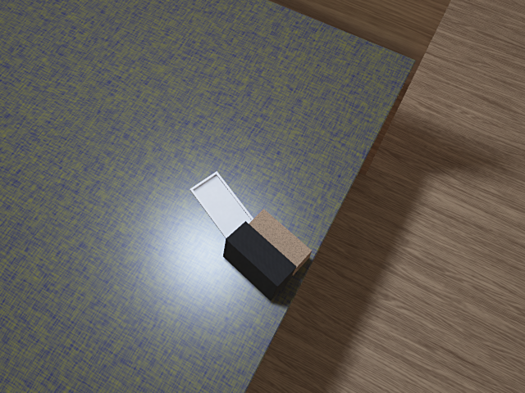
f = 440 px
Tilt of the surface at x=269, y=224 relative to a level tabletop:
0°
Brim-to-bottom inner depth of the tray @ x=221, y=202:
0.008m
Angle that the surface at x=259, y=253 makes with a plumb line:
76°
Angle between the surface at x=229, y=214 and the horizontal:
0°
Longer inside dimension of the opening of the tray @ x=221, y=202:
0.117m
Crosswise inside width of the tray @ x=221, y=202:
0.055m
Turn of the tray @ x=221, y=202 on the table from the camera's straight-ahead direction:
34°
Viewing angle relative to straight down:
21°
